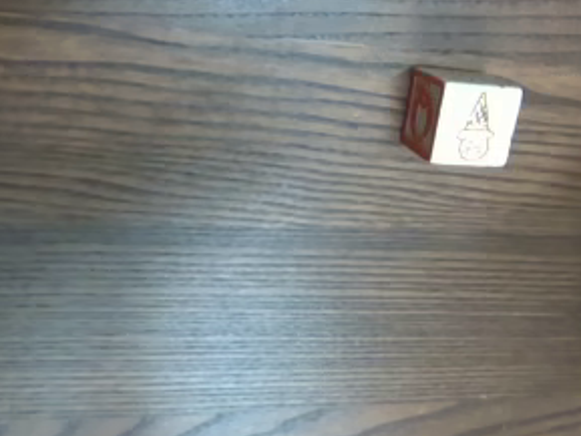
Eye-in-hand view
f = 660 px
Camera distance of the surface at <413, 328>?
0.296 metres
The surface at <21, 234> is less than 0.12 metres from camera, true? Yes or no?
no
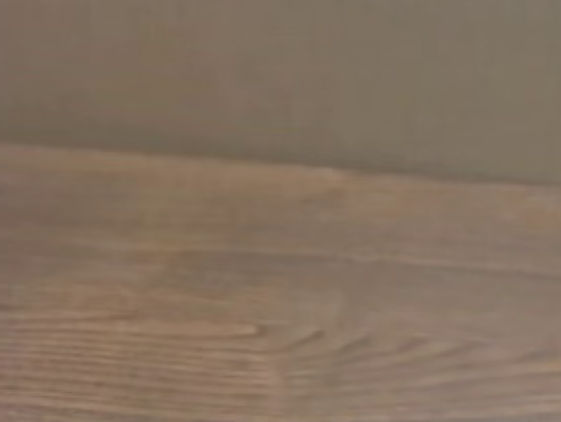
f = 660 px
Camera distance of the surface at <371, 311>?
0.414 metres
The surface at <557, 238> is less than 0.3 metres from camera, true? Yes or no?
no
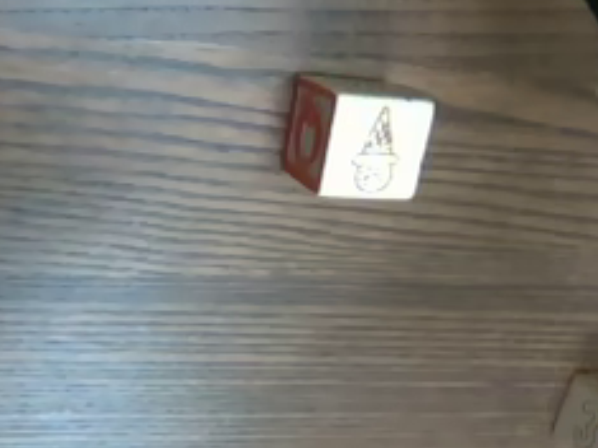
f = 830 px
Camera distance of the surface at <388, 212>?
0.287 metres
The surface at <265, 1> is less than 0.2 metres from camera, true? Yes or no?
no
